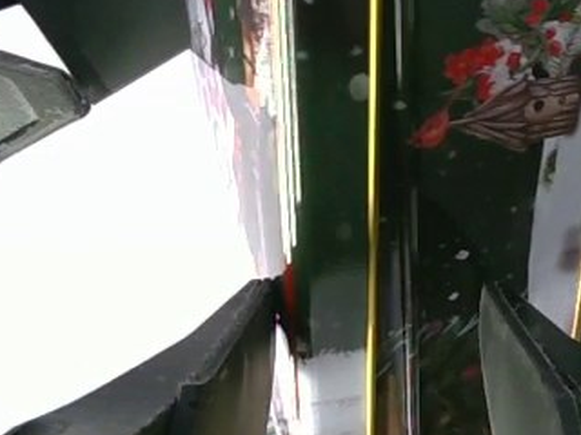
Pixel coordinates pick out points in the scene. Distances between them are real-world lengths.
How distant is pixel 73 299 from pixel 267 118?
2.607 ft

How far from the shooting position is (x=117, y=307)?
891 mm

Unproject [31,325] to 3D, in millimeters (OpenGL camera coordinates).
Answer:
(-298, -126, -877)

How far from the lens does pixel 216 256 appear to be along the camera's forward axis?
88.3 cm

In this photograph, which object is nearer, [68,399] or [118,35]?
[118,35]

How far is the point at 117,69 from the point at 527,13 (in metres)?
0.221

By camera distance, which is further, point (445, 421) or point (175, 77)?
point (175, 77)

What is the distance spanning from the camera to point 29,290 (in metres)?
0.850

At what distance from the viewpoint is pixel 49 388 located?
0.937 metres

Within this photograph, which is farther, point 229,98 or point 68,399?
point 68,399

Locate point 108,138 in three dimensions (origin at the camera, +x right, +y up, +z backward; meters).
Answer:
(-0.187, 0.082, -0.767)

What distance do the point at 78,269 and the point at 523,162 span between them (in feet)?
2.549

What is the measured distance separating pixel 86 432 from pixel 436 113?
7.2cm

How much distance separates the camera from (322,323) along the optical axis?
0.434 ft

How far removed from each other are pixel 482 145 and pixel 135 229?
744 mm

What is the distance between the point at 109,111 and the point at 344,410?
651 mm

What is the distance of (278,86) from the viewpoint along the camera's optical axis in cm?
11.2

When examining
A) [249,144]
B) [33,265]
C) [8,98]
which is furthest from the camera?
[33,265]

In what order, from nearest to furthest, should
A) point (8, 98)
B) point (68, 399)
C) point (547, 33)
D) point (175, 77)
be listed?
point (547, 33), point (8, 98), point (175, 77), point (68, 399)

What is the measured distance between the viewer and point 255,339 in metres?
0.120

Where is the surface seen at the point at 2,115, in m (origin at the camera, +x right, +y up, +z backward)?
(-0.080, 0.029, -0.211)

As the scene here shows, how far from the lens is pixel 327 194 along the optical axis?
11.9cm

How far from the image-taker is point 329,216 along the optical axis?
12.1 cm
